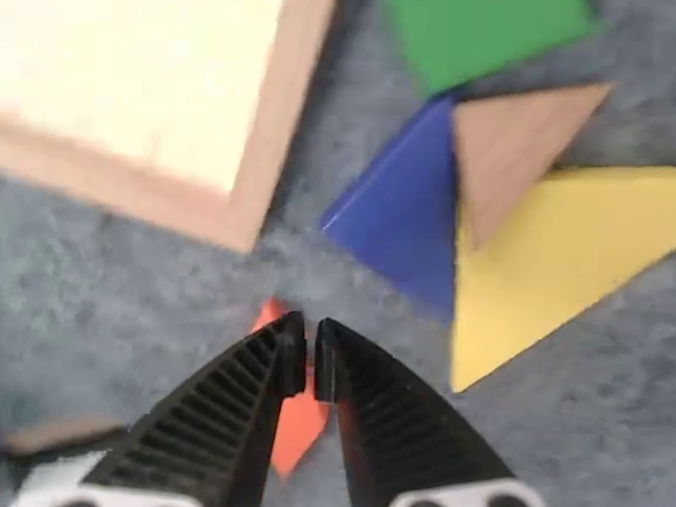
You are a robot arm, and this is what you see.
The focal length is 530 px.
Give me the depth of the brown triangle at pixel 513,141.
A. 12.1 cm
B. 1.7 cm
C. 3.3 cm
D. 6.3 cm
A
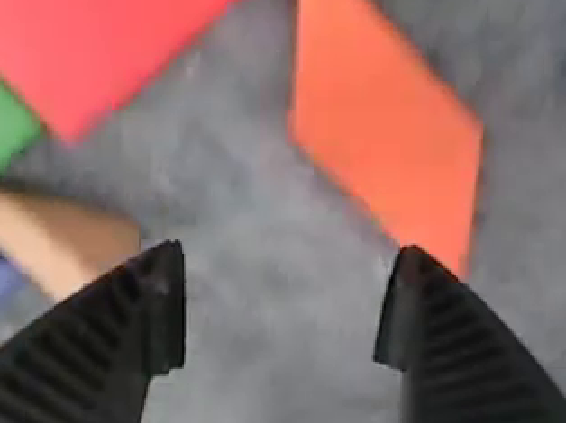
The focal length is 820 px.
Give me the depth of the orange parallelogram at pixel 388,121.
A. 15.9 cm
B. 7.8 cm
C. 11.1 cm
A
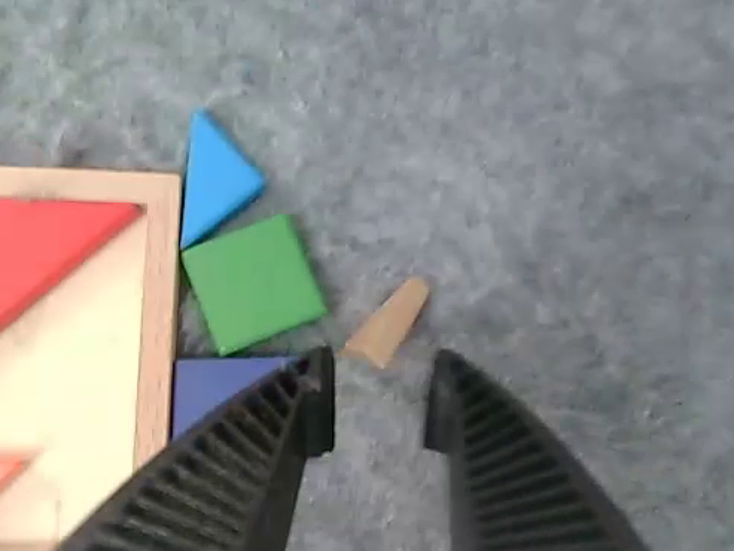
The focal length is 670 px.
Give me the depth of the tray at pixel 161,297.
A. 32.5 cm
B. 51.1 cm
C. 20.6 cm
C
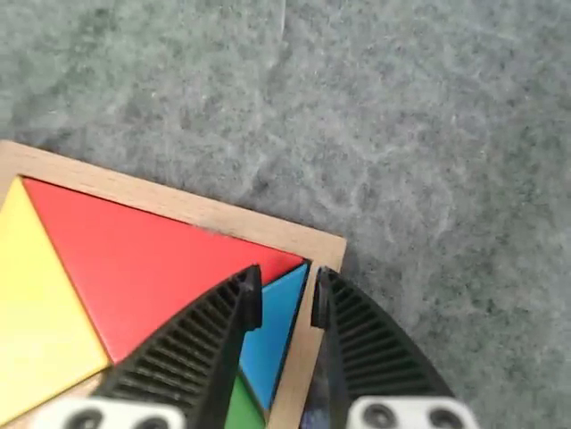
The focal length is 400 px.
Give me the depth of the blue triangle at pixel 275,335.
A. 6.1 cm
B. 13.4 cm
B
